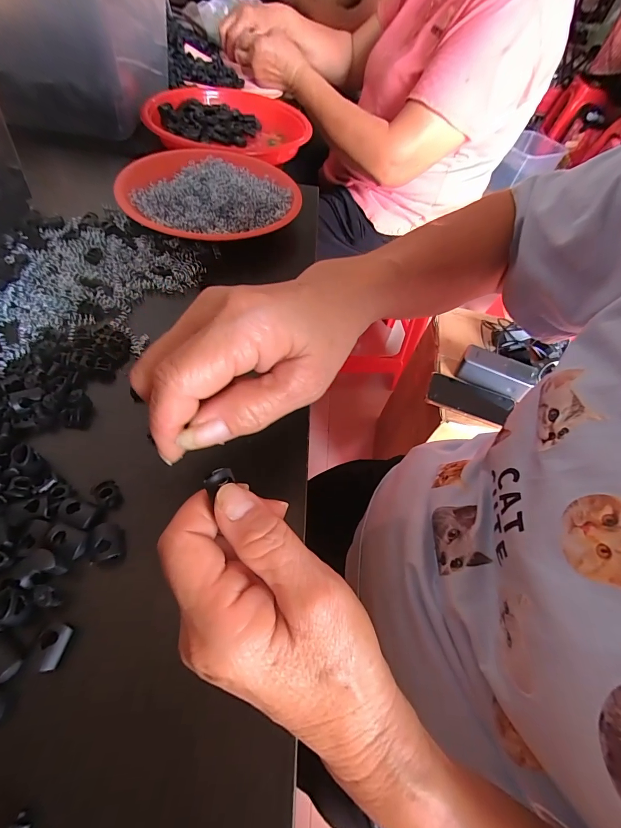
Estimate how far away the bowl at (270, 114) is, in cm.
52.5
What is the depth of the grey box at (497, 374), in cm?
64.2
